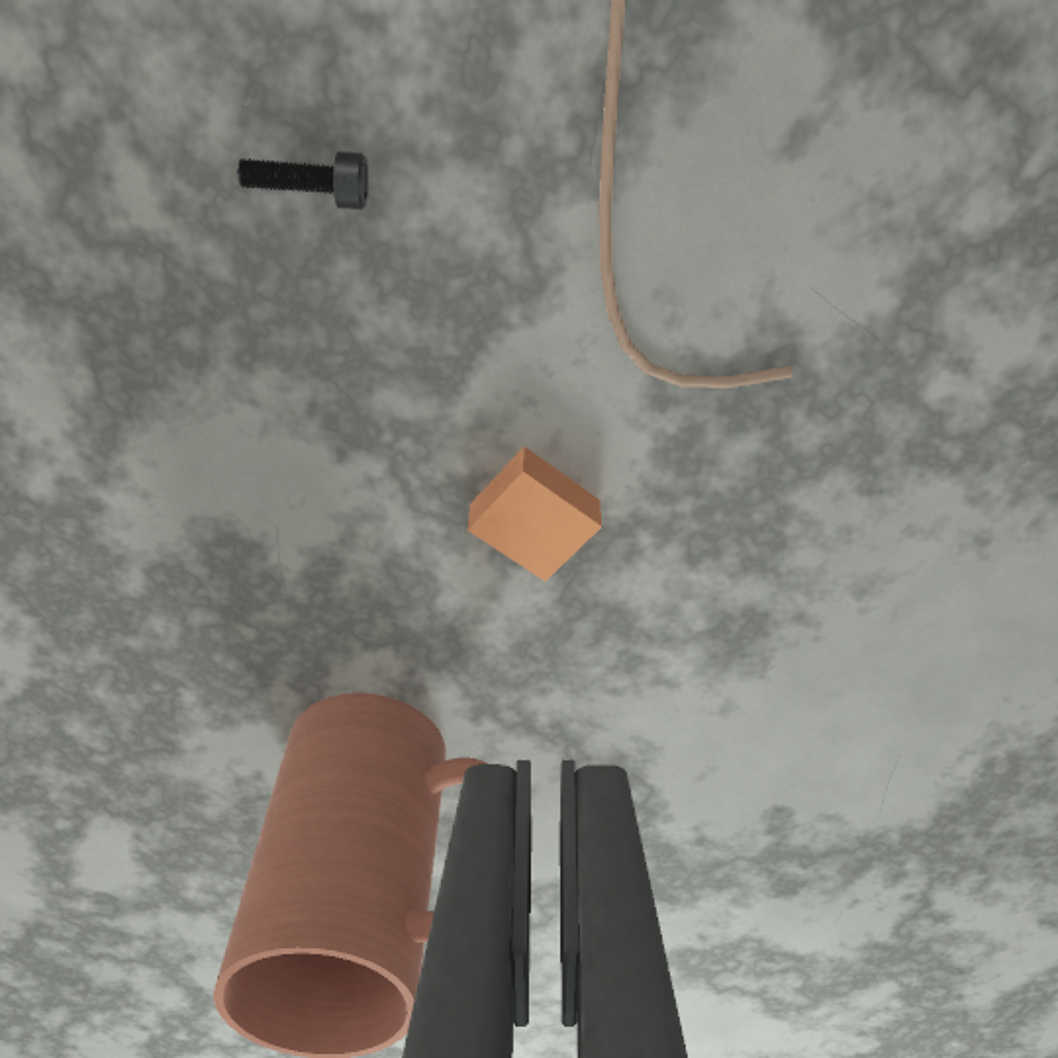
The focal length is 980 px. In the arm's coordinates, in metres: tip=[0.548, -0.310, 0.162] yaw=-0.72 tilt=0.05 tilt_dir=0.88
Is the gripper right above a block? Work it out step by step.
Block: pixel (535, 514)
Spot straight below the gripper: (548, 275)
Offset right in the picture ≈ -0.005 m
Offset up in the picture ≈ -0.076 m
Picture right, in the arm's axes = (cos(yaw), sin(yaw)) = (cos(-0.72), sin(-0.72)) = (0.752, -0.659)
Picture up, in the arm's axes = (-sin(yaw), cos(yaw)) = (0.659, 0.752)
Move = offset right · picture right + offset up · picture up = -0.005 · (0.752, -0.659) + (-0.076) · (0.659, 0.752) = (-0.054, -0.054) m
New position = tip + move = (0.548, -0.310) + (-0.054, -0.054) = (0.494, -0.364) m
Distance to move = √((-0.054)² + (-0.054)²) = 0.076 m
Lined up (within 0.02 m)? 0.076 ≥ 0.02, so no
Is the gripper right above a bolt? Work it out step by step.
Bolt: pixel (312, 177)
Spot straight below the gripper: (548, 275)
Offset right in the picture ≈ -0.066 m
Offset up in the picture ≈ 0.033 m
Picture right, in the arm's axes = (cos(yaw), sin(yaw)) = (cos(-0.72), sin(-0.72)) = (0.752, -0.659)
Picture up, in the arm's axes = (-sin(yaw), cos(yaw)) = (0.659, 0.752)
Move = offset right · picture right + offset up · picture up = -0.066 · (0.752, -0.659) + 0.033 · (0.659, 0.752) = (-0.028, 0.068) m
New position = tip + move = (0.548, -0.310) + (-0.028, 0.068) = (0.520, -0.242) m
Distance to move = √((-0.028)² + 0.068²) = 0.074 m
Lined up (within 0.02 m)? 0.074 ≥ 0.02, so no
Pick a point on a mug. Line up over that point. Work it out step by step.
Mug: pixel (339, 882)
Spot straight below the gripper: (548, 275)
Offset right in the picture ≈ -0.070 m
Offset up in the picture ≈ -0.175 m
Picture right, in the arm's axes = (cos(yaw), sin(yaw)) = (cos(-0.72), sin(-0.72)) = (0.752, -0.659)
Picture up, in the arm's axes = (-sin(yaw), cos(yaw)) = (0.659, 0.752)
Move = offset right · picture right + offset up · picture up = -0.070 · (0.752, -0.659) + (-0.175) · (0.659, 0.752) = (-0.168, -0.085) m
New position = tip + move = (0.548, -0.310) + (-0.168, -0.085) = (0.380, -0.395) m
Distance to move = √((-0.168)² + (-0.085)²) = 0.188 m
Lined up to begin with (within 0.02 m)? 0.188 ≥ 0.02, so no
